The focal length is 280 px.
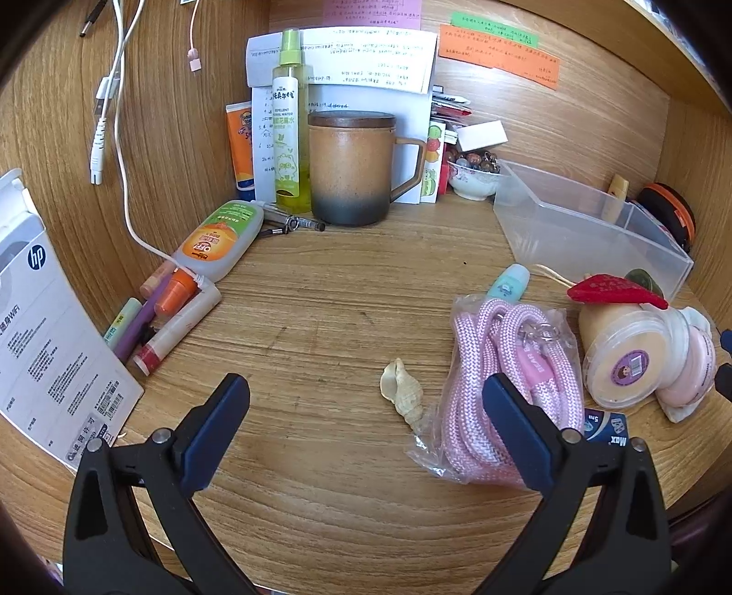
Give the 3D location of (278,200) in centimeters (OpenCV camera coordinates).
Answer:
(-10.3, -11.3, 30.7)

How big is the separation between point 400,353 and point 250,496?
117 millimetres

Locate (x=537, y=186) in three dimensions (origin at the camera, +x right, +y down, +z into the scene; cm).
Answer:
(23.3, -15.0, 31.1)

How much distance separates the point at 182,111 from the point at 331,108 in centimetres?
16.8

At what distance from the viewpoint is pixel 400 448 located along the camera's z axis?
121 millimetres

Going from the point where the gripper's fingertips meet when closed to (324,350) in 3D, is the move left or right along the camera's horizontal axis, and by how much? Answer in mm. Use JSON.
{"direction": "left", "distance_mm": 25}

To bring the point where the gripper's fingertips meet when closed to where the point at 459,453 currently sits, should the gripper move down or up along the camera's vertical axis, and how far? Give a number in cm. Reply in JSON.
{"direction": "down", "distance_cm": 3.4}

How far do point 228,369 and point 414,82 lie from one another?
0.916 feet

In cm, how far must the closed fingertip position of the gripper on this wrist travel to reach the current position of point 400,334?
5.5

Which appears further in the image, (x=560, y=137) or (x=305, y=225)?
(x=560, y=137)

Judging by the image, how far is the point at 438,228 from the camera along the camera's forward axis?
11.70 inches

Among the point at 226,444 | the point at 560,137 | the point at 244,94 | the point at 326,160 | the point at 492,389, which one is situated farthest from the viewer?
the point at 560,137

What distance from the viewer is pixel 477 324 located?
15.5cm

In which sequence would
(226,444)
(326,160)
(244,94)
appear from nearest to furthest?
(226,444) < (326,160) < (244,94)

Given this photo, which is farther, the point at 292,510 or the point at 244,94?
the point at 244,94

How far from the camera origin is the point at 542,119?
0.333 m

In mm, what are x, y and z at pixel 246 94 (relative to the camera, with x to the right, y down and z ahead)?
(-155, -263, 272)

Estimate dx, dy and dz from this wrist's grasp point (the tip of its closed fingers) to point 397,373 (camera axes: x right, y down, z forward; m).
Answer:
(0.016, 0.005, 0.009)

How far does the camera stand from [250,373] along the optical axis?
150mm

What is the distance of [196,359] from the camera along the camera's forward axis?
0.153m

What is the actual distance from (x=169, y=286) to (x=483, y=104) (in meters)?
0.476

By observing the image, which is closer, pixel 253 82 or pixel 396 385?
pixel 396 385

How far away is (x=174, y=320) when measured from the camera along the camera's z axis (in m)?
0.157

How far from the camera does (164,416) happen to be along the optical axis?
0.391 ft

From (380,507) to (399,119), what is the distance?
34.3cm

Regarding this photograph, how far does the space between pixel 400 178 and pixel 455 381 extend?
25.1 cm

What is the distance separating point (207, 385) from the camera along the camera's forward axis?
0.140 metres
